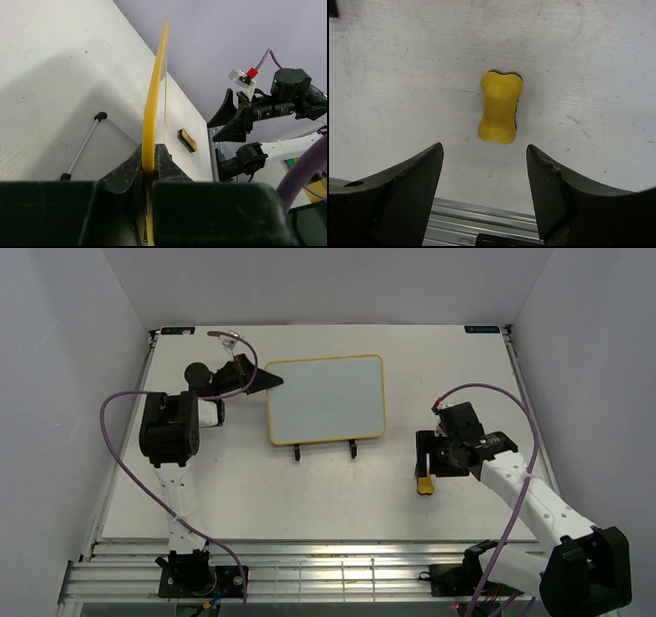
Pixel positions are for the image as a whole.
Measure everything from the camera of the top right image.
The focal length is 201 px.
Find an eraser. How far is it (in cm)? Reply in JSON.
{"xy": [500, 106], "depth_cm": 19.5}
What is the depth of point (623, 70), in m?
0.18
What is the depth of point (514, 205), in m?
0.27
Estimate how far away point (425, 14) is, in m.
0.19
